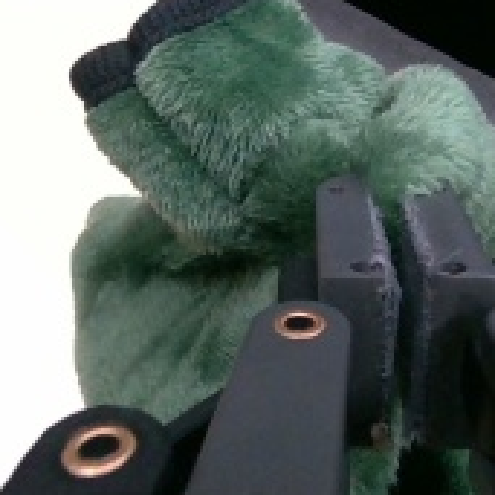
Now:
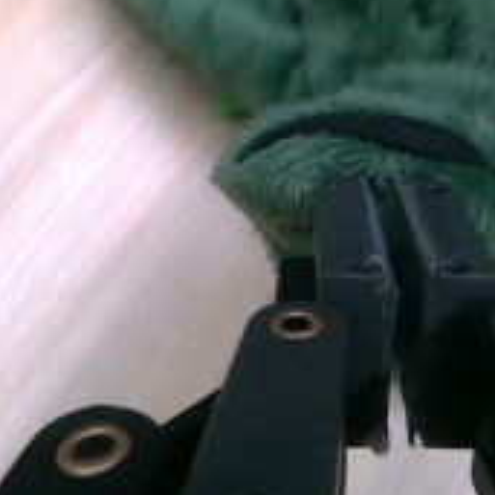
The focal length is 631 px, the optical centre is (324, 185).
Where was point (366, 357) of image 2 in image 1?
on the gripper
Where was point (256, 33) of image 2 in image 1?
hidden
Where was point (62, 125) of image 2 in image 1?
out of view
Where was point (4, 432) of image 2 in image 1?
out of view
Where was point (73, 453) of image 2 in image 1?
on the gripper
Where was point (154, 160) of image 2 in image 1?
out of view
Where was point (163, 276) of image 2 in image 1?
out of view
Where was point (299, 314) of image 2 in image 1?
on the gripper
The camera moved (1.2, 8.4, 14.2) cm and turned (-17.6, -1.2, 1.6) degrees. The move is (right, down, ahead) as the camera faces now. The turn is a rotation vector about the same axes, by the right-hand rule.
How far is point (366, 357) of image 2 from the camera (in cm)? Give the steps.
Match in image 1: it moves with the camera, so can't triangulate
Depth by eye ≈ 7.9 cm
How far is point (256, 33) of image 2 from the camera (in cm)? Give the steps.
Match in image 1: hidden, so can't triangulate
Depth by eye ≈ 16.1 cm
